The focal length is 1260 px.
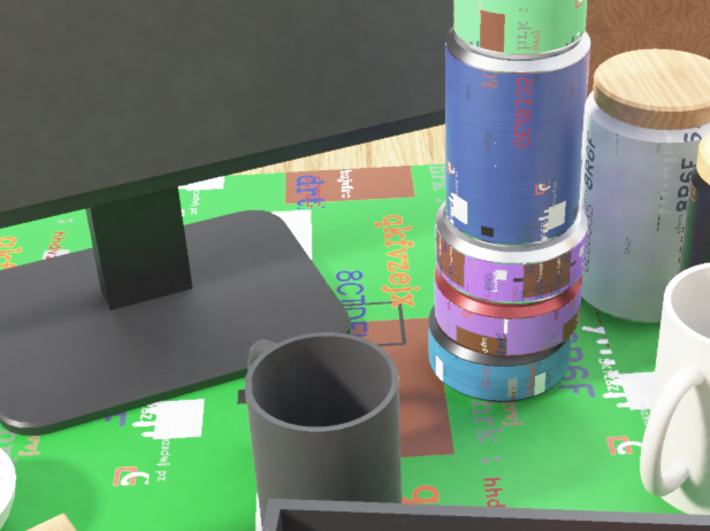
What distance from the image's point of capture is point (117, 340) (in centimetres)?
78.0

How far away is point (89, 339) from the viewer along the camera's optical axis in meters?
0.782

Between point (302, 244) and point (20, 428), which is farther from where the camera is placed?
point (302, 244)

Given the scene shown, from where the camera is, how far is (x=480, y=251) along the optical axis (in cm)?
67.7

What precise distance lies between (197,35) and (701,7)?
1310mm

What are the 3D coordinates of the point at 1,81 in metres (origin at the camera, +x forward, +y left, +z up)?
(0.689, 0.192, 0.100)

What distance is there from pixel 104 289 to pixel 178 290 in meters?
0.048

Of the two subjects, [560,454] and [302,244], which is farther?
[302,244]

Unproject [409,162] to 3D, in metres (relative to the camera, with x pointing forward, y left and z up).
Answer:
(2.621, -0.113, 0.215)

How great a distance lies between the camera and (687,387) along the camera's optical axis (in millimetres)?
593

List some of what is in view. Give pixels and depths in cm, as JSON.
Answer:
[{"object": "monitor", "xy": [149, 109], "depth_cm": 73.2}, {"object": "can", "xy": [513, 143], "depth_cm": 63.6}, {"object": "mug", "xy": [320, 398], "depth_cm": 66.7}]

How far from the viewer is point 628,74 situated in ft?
2.414

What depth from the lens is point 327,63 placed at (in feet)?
2.497

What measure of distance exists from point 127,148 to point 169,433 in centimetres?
16.8

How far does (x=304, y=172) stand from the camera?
959 mm

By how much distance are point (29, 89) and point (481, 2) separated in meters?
0.260

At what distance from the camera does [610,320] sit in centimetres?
79.2
